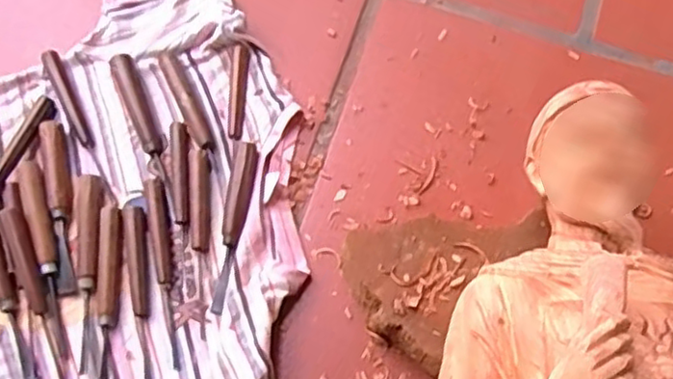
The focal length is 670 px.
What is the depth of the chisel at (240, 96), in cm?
70.8
